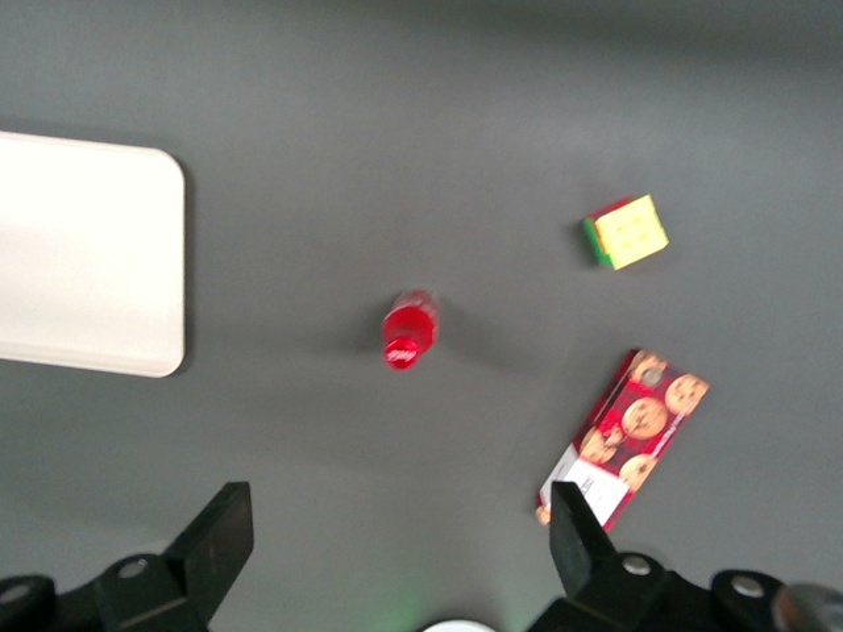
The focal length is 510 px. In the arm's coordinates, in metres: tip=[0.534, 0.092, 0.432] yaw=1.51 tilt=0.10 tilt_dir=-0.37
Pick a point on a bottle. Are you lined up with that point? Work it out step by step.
Bottle: at (411, 323)
Going straight down, the gripper lands at: (432, 278)
Error right in the picture ≈ -0.016 m
Error up in the picture ≈ -0.022 m
Picture right, in the arm's axes = (cos(yaw), sin(yaw)) = (cos(1.51), sin(1.51)) = (0.061, 0.998)
Picture up, in the arm's axes = (-sin(yaw), cos(yaw)) = (-0.998, 0.061)
Move = error right × picture right + error up × picture up = -0.016 × (0.061, 0.998) + (-0.022) × (-0.998, 0.061) = (0.021, -0.017) m
New position = tip + move = (0.534, 0.092) + (0.021, -0.017) = (0.555, 0.075) m
Distance to move = √(0.021² + (-0.017)²) = 0.027 m
Lined up (within 0.02 m)? 0.027 ≥ 0.02, so no
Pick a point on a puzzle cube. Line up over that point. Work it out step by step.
Puzzle cube: at (625, 231)
Going straight down, the gripper lands at: (432, 278)
Error right in the picture ≈ 0.201 m
Error up in the picture ≈ 0.053 m
Picture right, in the arm's axes = (cos(yaw), sin(yaw)) = (cos(1.51), sin(1.51)) = (0.061, 0.998)
Picture up, in the arm's axes = (-sin(yaw), cos(yaw)) = (-0.998, 0.061)
Move = error right × picture right + error up × picture up = 0.201 × (0.061, 0.998) + 0.053 × (-0.998, 0.061) = (-0.041, 0.204) m
New position = tip + move = (0.534, 0.092) + (-0.041, 0.204) = (0.493, 0.296) m
Distance to move = √((-0.041)² + 0.204²) = 0.208 m
Lined up to begin with (within 0.02 m)? 0.208 ≥ 0.02, so no
